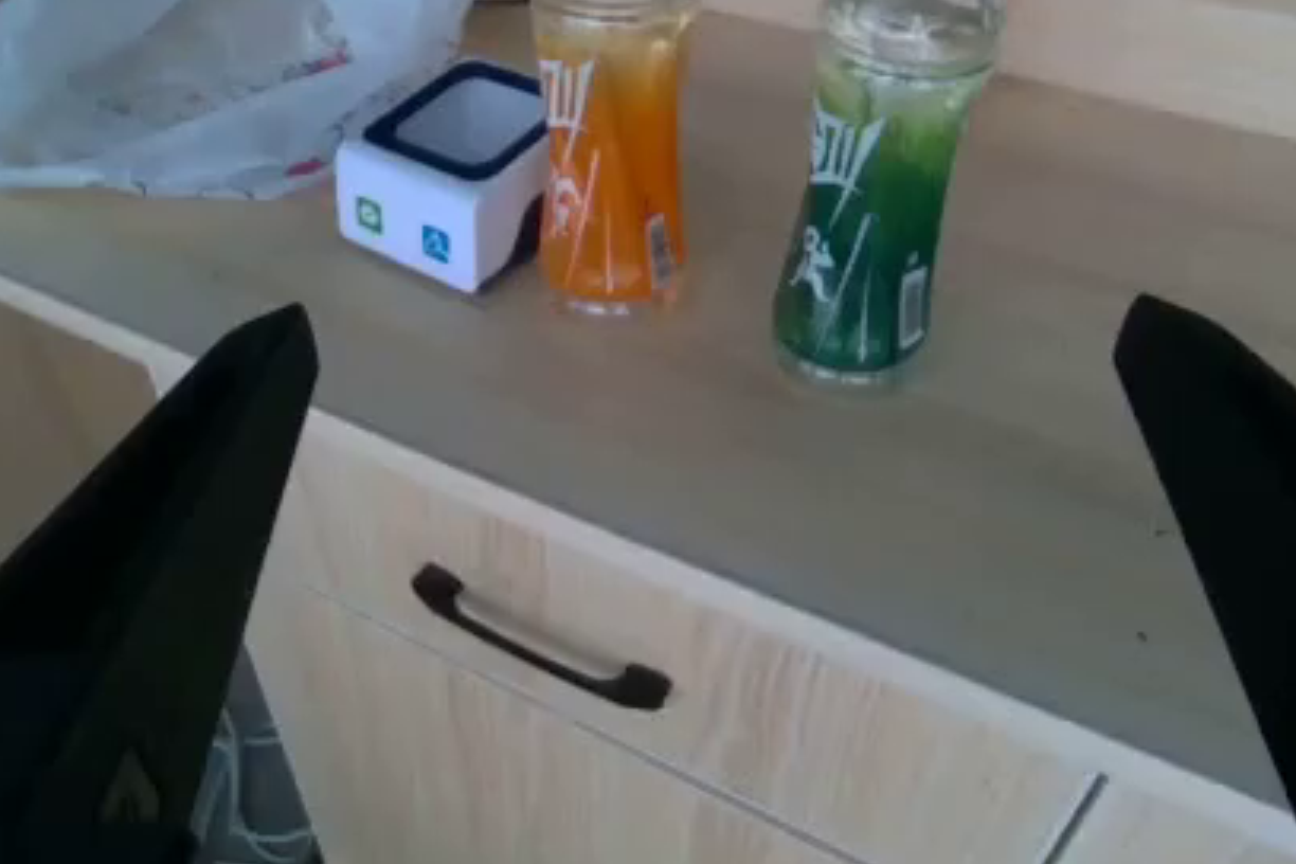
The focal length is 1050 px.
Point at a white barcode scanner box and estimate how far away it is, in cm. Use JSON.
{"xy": [439, 176], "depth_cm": 50.7}
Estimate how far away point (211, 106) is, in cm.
68.4
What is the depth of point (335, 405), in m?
0.484
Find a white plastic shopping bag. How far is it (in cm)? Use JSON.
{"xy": [179, 27], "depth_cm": 76.1}
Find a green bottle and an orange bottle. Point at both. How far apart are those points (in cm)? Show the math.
Green bottle: pixel (884, 119), depth: about 38.9 cm
Orange bottle: pixel (608, 77), depth: about 42.5 cm
Gap in the image plane: about 10.7 cm
Depth gap = 42.5 - 38.9 = 3.6 cm
Distance = sqrt(gap in the image plane^2 + depth gap^2) = sqrt(10.7^2 + 3.6^2) = 11.3 cm
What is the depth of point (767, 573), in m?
0.421
